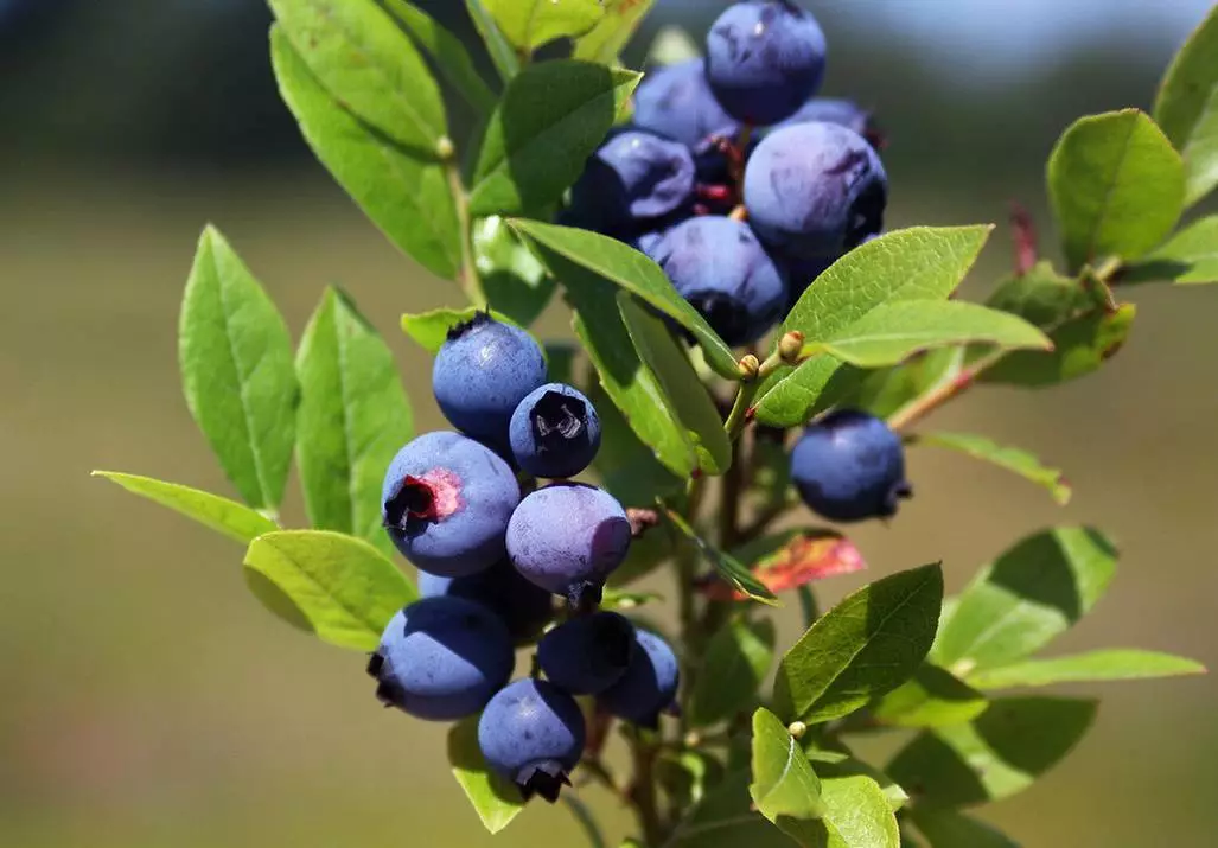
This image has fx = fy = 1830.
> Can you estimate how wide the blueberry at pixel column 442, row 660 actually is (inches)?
0.4 inches
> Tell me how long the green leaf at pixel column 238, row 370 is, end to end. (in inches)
around 1.0 inches
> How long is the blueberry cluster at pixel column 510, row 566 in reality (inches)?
1.5 inches, roughly.
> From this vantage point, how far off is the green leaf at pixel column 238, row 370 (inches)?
It's 6.6 inches away.
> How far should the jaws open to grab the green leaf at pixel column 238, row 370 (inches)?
I'd say 0.4 inches.
